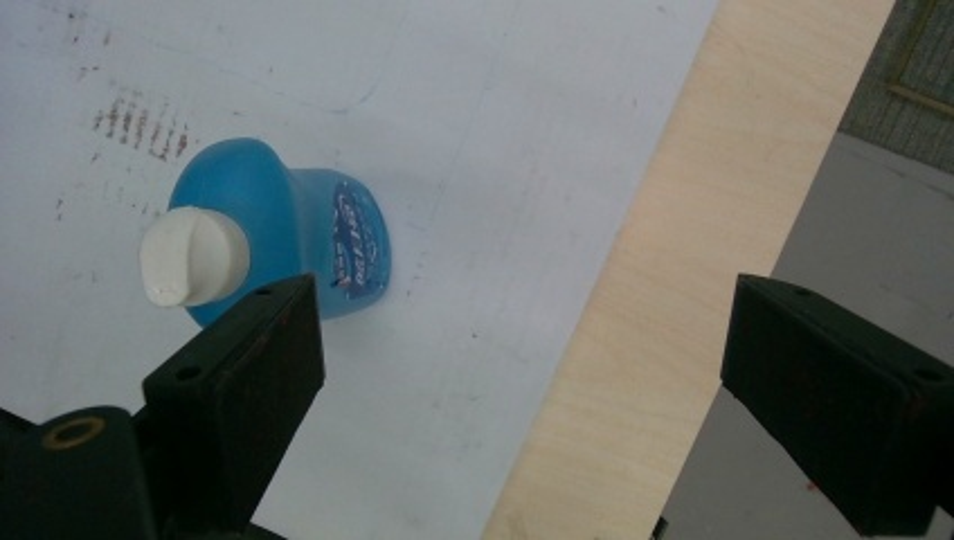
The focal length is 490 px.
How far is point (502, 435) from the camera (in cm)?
34.9
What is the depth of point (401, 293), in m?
0.349
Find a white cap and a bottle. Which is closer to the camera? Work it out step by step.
White cap: pixel (194, 250), depth ~ 15.6 cm
Bottle: pixel (264, 223), depth ~ 18.7 cm
Depths: 15.6 < 18.7
Closer to the camera: white cap
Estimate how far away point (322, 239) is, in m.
0.230
